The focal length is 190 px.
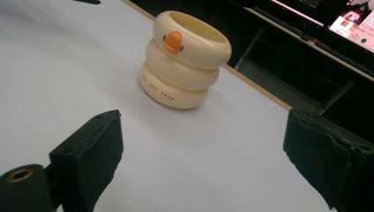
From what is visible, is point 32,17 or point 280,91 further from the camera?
point 280,91

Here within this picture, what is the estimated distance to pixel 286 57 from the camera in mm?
1667

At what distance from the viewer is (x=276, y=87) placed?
1698 mm

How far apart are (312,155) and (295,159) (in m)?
0.011

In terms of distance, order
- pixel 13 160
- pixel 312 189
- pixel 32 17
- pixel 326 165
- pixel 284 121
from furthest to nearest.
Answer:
pixel 284 121
pixel 32 17
pixel 312 189
pixel 13 160
pixel 326 165

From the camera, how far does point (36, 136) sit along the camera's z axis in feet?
0.515

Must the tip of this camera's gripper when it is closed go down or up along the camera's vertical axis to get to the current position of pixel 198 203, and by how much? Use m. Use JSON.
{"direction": "down", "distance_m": 0.082}

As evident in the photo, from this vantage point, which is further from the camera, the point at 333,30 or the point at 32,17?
the point at 333,30

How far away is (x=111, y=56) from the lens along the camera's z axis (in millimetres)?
295

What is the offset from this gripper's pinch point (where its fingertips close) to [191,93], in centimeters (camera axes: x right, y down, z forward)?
(-0.2, -2.2, 13.3)

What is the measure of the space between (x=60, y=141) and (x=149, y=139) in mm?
80

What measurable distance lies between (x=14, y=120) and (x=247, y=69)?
1774 millimetres

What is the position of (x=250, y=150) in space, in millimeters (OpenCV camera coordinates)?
(88, 61, 261)

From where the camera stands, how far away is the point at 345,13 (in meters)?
1.282

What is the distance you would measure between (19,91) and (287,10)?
1.709 m

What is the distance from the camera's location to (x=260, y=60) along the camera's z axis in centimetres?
175.3

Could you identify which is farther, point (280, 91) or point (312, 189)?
point (280, 91)

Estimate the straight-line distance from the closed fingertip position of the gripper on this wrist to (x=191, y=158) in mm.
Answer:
109

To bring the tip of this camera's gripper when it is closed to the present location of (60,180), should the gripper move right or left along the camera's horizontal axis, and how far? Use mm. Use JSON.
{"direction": "left", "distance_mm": 47}

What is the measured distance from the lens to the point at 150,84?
24.0 cm

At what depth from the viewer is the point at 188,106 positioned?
0.833 feet

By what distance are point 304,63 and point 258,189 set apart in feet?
5.688

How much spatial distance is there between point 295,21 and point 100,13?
4.935ft

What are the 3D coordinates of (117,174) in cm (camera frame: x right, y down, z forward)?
(-5.8, 5.8, 16.1)

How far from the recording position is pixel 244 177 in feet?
0.721

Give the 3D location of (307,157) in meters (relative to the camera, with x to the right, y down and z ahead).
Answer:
(0.049, 0.021, 0.078)

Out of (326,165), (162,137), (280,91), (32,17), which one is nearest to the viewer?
(326,165)
